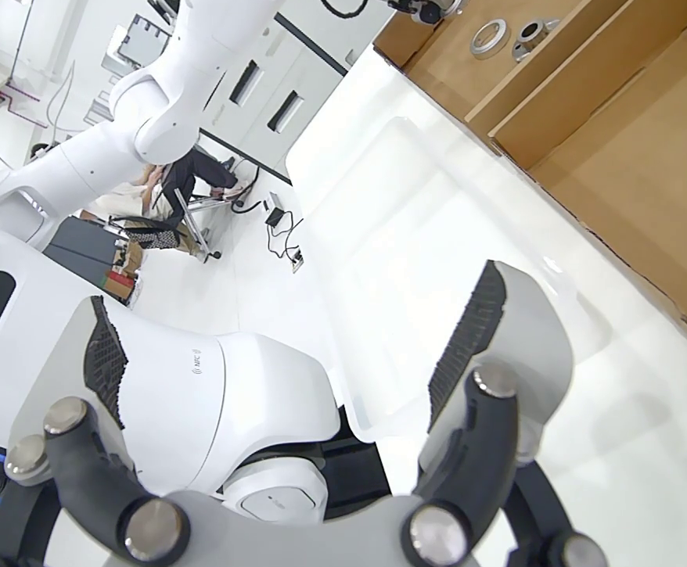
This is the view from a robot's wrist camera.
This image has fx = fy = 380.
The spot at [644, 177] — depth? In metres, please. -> The range from the camera to the spot at [644, 177] is 0.310 m.
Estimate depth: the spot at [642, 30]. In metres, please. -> Relative to the camera, the spot at [642, 30] sits at a depth of 0.313 m.
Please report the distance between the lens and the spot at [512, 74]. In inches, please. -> The range from the camera to the spot at [512, 74] is 14.3 in.
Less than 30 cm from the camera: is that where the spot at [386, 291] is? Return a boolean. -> false
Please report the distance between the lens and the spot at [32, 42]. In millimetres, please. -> The distance from the camera to the spot at [32, 42] is 5179 mm.
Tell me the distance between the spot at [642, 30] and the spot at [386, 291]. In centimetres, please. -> The distance of the spot at [642, 30] from the spot at [386, 291] is about 34.6 cm.
